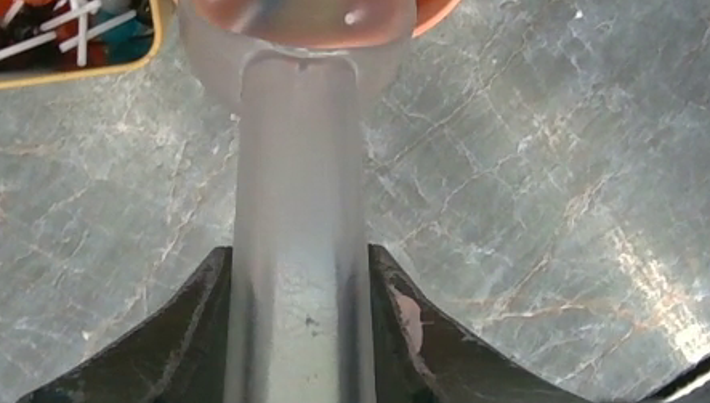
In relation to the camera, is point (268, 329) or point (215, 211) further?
point (215, 211)

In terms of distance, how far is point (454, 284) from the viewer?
317 millimetres

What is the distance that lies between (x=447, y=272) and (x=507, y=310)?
0.038 m

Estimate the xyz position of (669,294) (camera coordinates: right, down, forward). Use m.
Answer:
(0.148, 0.044, 0.339)

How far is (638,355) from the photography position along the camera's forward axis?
0.352m

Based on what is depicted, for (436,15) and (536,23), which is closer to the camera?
(436,15)

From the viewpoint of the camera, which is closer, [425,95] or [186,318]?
[186,318]

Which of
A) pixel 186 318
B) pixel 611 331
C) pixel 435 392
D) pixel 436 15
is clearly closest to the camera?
pixel 435 392

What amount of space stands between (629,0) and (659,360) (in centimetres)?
18.2

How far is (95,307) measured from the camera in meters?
0.292

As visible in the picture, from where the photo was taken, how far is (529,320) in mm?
332

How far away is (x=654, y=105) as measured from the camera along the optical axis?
0.295 m

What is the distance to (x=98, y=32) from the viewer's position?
22.1 centimetres

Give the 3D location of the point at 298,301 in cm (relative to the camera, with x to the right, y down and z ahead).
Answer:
(-1.0, 1.7, 12.2)

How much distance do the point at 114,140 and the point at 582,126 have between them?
190mm

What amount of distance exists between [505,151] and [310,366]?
0.194 meters

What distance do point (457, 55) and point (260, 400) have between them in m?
0.188

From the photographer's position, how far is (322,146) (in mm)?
135

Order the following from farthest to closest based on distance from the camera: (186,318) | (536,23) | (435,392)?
(536,23), (186,318), (435,392)

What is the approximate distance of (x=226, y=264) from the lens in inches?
5.01

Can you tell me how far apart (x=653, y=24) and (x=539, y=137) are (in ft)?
0.202

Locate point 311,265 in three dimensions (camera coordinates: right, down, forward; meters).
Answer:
(-0.008, 0.011, 0.125)

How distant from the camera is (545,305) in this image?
330 millimetres
